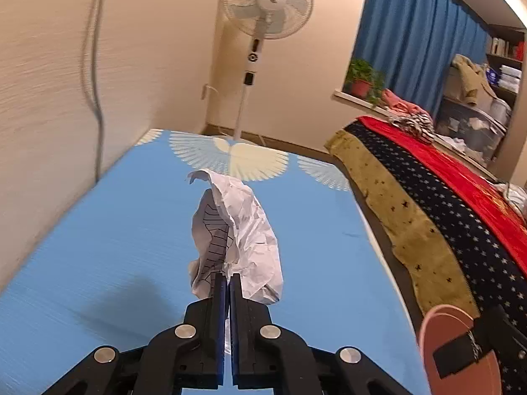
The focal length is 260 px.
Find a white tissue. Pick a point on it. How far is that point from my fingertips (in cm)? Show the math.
Where the fingertips would meet: at (227, 284), depth ≈ 13.1 cm
White tissue: at (233, 236), depth ≈ 13.4 cm
Ahead = object depth − fingertip depth = 13.4 − 13.1 = 0.3 cm
Right of the fingertips ≈ 0.3 cm
Down from the fingertips ≈ -2.5 cm
Total distance = √(ahead² + right² + down²) = √(0.3² + 0.3² + (-2.5)²) = 2.5 cm
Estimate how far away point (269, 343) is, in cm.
7.2
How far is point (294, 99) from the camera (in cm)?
140.8
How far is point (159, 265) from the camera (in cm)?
27.1
